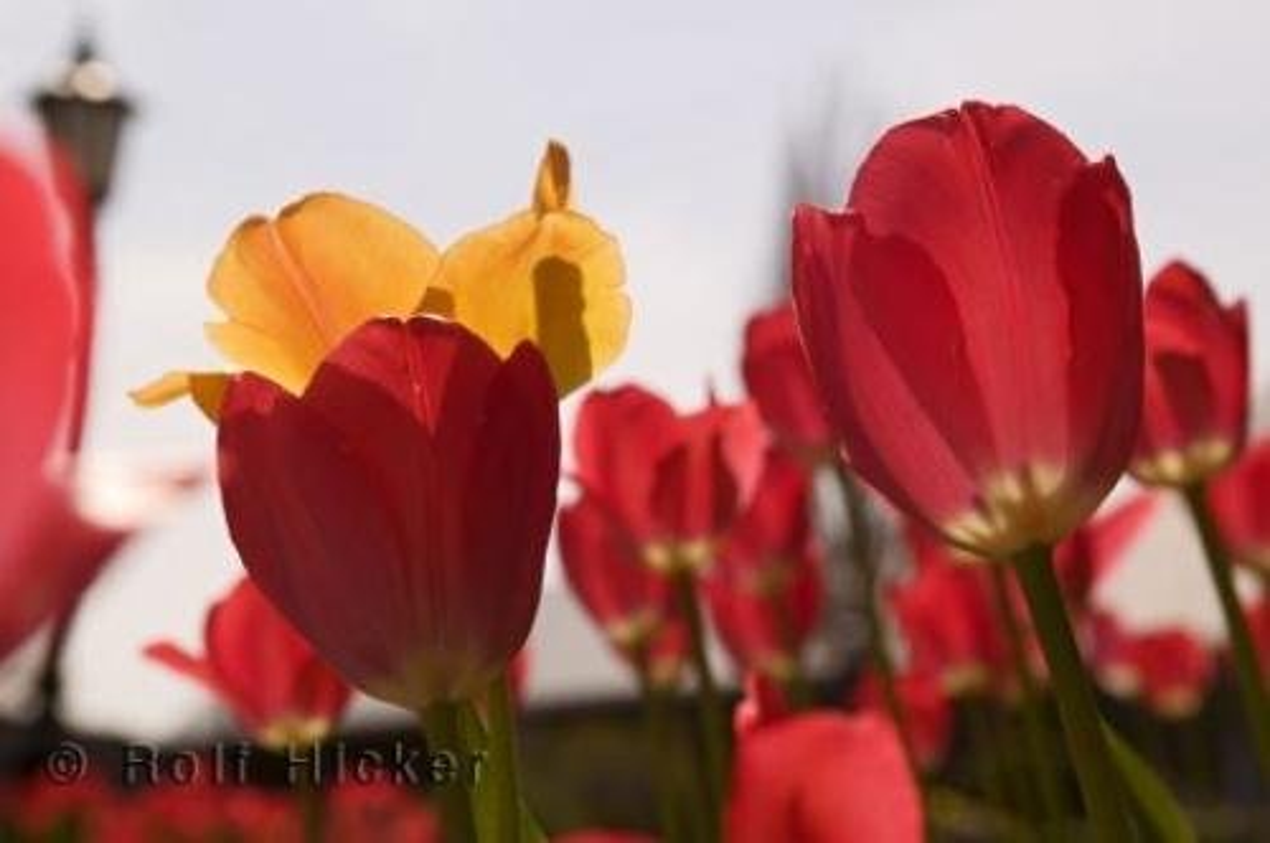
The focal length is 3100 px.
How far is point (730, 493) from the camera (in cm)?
81.7
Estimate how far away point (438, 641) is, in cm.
49.6
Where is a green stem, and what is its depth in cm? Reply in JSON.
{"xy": [872, 605], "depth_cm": 87.1}
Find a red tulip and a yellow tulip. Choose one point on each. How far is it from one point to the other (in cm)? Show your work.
Red tulip: pixel (976, 323), depth ≈ 50.9 cm
Yellow tulip: pixel (402, 280), depth ≈ 52.9 cm
Gap across the image ≈ 9.6 cm
Depth gap = 52.9 − 50.9 = 2.0 cm
Total distance = √(gap across the image² + depth gap²) = √(9.6² + 2.0²) = 9.8 cm
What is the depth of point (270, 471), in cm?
49.2
